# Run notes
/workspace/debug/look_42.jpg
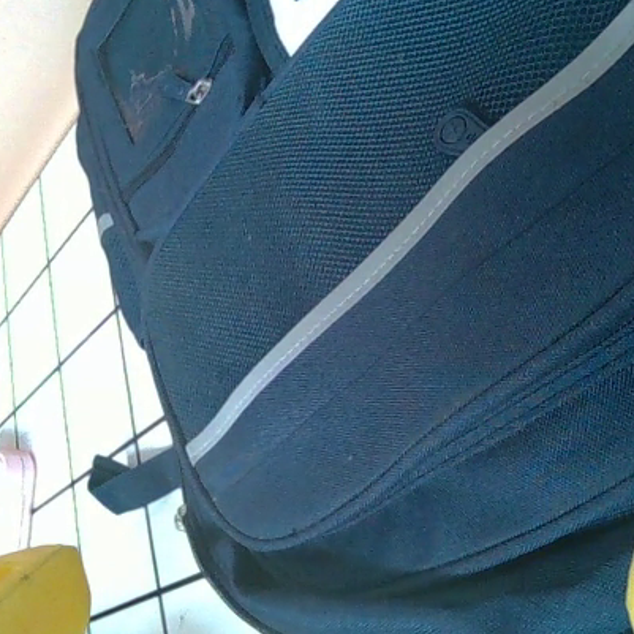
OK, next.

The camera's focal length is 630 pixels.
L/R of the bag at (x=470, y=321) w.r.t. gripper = Right.
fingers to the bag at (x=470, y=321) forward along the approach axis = 81 mm.
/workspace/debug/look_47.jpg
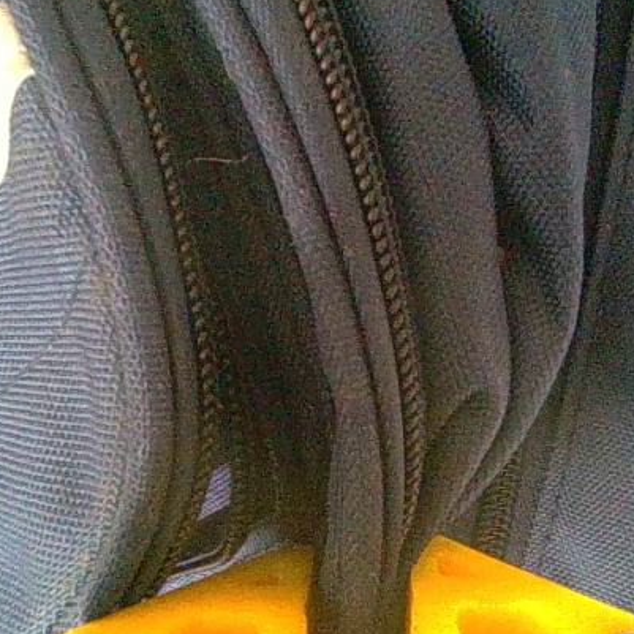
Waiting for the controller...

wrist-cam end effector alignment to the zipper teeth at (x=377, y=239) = Right 2 mm; up 51 mm.
